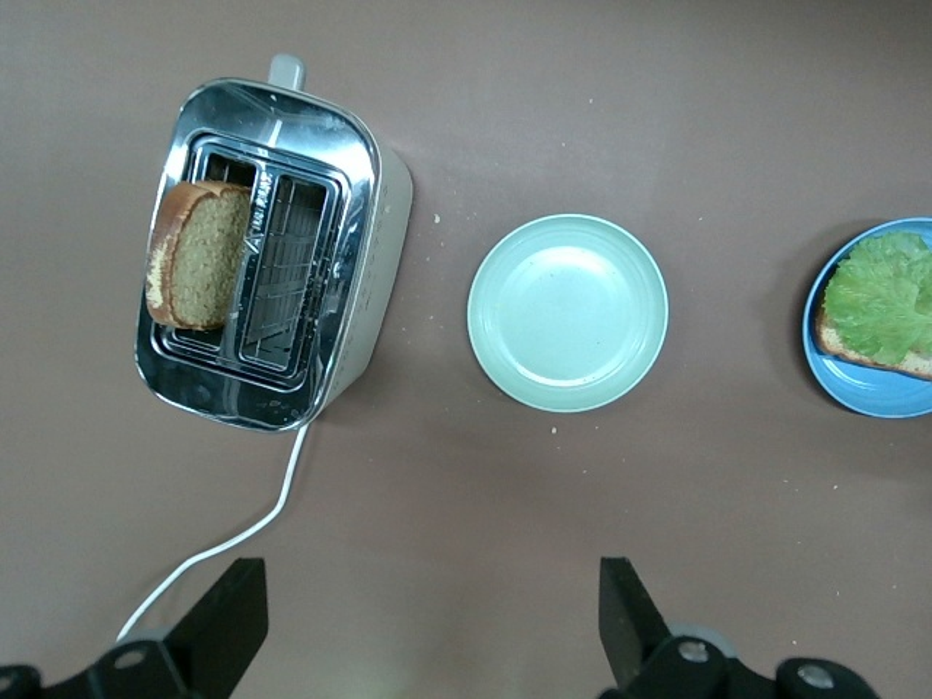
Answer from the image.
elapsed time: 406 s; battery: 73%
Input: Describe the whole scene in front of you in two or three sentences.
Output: I'm looking down at a brownish surface scattered with crumbs. On the left is a toaster with a shiny metal top, a white cord and a slice of bread in one slot, and in the middle is an empty pale green plate. On the right, partly out of view, is a blue plate holding bread topped with lettuce, and two black gripper fingers show at the bottom.
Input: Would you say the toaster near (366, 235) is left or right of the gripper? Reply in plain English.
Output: The toaster near (366, 235) lies to the gripper's left.
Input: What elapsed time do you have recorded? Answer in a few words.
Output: 406 seconds
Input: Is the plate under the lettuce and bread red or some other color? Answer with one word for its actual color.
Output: Blue
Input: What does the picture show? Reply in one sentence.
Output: A toaster with a slice of bread in it, an empty light green plate, and a blue plate with lettuce on bread sit on a brownish surface, with my black gripper fingers at the bottom edge.
